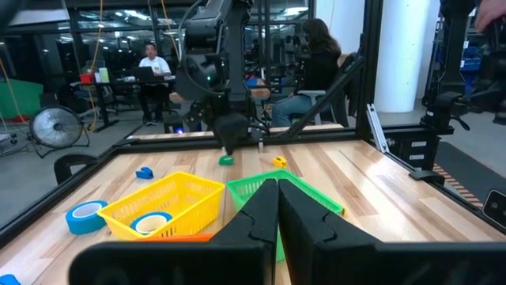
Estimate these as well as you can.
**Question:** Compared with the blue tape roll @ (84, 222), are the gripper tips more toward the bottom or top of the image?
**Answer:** The gripper tips are closer to the top edge than the blue tape roll @ (84, 222).

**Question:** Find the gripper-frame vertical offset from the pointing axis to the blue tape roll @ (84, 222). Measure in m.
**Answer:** Move 0.190m down.

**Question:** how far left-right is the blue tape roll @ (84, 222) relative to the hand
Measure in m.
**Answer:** Close to 0.274m left.

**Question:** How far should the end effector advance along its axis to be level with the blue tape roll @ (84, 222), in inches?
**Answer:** Close to 9.1in.

